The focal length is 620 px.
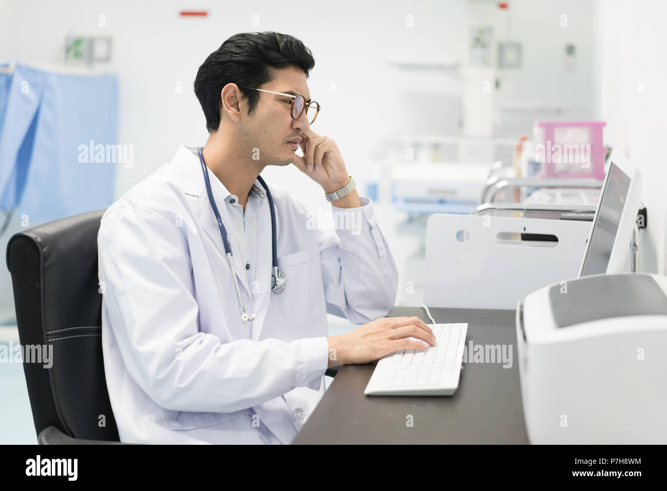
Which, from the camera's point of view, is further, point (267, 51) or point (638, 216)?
point (638, 216)

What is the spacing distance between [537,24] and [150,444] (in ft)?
11.1

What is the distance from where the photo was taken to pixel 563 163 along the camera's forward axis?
2529 millimetres

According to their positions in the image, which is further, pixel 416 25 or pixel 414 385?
pixel 416 25

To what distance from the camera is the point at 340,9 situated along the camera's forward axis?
10.7 feet

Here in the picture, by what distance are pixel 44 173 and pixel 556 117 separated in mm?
2825

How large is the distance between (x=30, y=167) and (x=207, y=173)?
89.1 inches

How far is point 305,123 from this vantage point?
128cm

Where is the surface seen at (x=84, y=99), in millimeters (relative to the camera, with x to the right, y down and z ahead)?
(-1295, -759, 3215)

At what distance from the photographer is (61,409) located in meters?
0.94

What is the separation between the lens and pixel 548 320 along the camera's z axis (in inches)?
28.1

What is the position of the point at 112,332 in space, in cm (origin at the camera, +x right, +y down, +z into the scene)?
(-37, 15, 104)

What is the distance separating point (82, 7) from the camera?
11.0 feet

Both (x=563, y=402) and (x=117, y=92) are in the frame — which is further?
(x=117, y=92)

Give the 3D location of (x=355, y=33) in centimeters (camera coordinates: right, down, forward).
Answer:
(12, -113, 330)

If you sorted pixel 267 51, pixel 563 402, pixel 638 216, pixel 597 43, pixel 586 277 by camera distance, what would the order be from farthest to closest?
pixel 597 43 → pixel 638 216 → pixel 267 51 → pixel 586 277 → pixel 563 402

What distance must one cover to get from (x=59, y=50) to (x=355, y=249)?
277 cm

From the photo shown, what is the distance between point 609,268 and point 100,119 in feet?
9.72

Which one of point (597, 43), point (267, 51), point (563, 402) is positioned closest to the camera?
point (563, 402)

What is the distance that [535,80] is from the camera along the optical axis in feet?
11.8

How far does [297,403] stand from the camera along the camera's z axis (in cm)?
120

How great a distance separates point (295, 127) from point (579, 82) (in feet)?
9.40

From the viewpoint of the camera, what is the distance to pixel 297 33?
328cm
